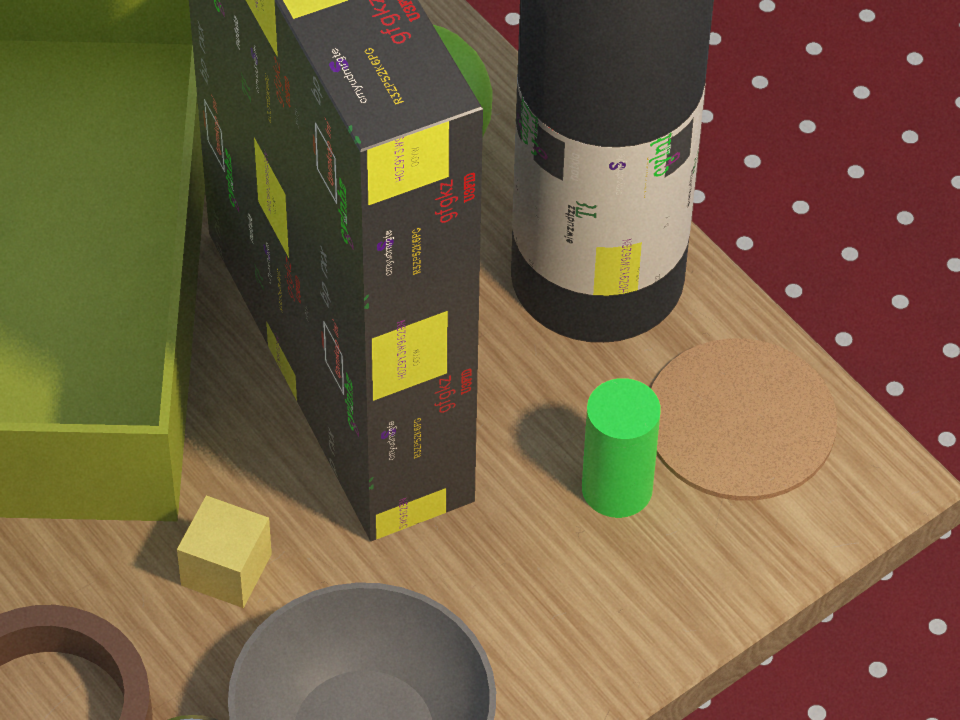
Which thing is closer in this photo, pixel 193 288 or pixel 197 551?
pixel 197 551

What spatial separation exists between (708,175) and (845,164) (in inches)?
4.16

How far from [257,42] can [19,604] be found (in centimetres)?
30.5

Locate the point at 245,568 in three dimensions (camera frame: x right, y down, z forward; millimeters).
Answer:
(-109, 97, 1581)

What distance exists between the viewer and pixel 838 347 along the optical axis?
2499 mm

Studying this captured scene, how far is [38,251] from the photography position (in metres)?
1.717

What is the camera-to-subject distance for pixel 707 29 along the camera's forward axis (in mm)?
1541

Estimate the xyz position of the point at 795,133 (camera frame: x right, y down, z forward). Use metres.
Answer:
(0.242, -0.174, 2.615)

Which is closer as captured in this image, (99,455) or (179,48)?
(99,455)

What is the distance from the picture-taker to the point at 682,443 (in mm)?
1653

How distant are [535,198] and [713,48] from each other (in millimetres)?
1065

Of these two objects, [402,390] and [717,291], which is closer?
[402,390]

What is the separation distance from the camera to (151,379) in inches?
65.84

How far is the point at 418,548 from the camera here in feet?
5.320

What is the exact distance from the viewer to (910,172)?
2594 millimetres

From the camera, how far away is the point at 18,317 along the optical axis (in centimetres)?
169.3

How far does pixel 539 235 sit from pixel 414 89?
0.839 ft
